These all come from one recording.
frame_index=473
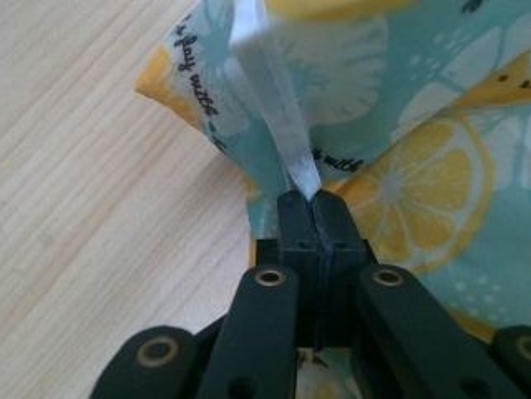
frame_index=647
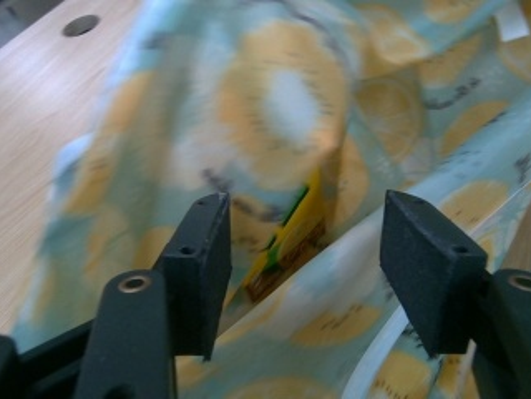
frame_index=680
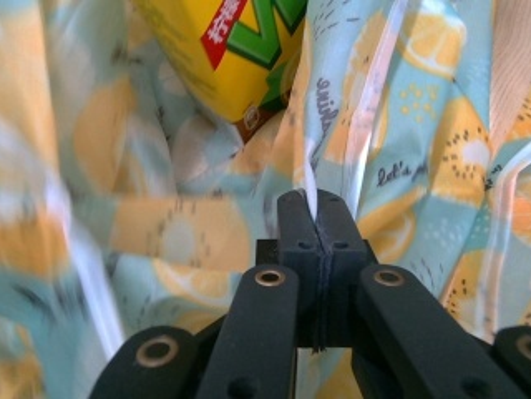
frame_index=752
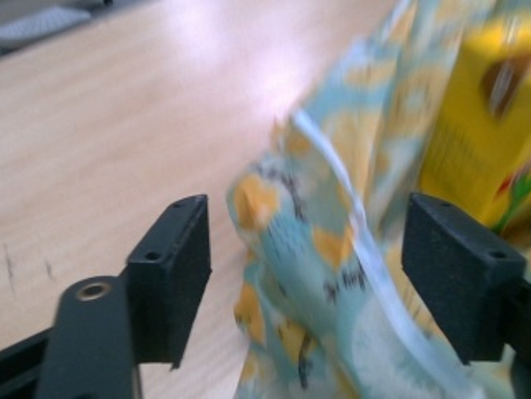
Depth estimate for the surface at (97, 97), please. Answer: The surface at (97, 97) lies at roughly 32.3 centimetres from the camera.
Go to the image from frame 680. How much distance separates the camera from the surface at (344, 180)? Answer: Seen from the camera, the surface at (344, 180) lies at a depth of 11.3 centimetres.
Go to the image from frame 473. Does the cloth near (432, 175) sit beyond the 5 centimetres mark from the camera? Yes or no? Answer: yes
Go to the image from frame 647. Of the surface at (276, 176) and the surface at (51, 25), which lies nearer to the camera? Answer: Between the surface at (276, 176) and the surface at (51, 25), the one more in the foreground is the surface at (276, 176).
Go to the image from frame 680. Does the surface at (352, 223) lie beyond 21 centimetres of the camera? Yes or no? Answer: no
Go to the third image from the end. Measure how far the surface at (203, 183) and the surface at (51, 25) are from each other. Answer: The direct distance between the surface at (203, 183) and the surface at (51, 25) works out to 47.0 centimetres.
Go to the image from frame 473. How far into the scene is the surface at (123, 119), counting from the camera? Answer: Measured from the camera, the surface at (123, 119) is 15.7 centimetres away.
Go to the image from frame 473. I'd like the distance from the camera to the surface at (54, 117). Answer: The surface at (54, 117) sits 16.6 centimetres from the camera.
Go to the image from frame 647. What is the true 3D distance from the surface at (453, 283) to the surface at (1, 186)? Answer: Between the surface at (453, 283) and the surface at (1, 186), the distance is 36.1 centimetres.
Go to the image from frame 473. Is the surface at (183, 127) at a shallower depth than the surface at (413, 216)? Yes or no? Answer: no
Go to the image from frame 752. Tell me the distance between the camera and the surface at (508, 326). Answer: The depth of the surface at (508, 326) is 6.7 centimetres.
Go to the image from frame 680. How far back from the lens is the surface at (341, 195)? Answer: The camera depth at the surface at (341, 195) is 11.4 centimetres.
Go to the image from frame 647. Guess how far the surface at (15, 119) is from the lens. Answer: The distance between the lens and the surface at (15, 119) is 36.7 centimetres.
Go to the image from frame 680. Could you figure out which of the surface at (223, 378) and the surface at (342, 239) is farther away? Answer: As for the surface at (223, 378) and the surface at (342, 239), the farther away is the surface at (342, 239).
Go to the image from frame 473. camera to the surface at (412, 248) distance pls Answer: Measured from the camera, the surface at (412, 248) is 10.1 centimetres away.
